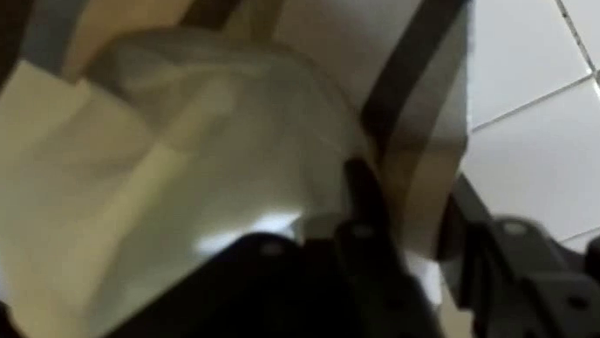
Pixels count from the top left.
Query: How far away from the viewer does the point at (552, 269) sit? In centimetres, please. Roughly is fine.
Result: That's 11cm.
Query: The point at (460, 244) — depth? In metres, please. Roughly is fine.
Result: Around 0.14m.
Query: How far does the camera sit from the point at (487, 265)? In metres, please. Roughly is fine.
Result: Depth: 0.12m.
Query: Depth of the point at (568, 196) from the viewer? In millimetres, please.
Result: Its depth is about 382mm.
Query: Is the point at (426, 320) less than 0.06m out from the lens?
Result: No.
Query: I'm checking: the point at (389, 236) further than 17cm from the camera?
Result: No.
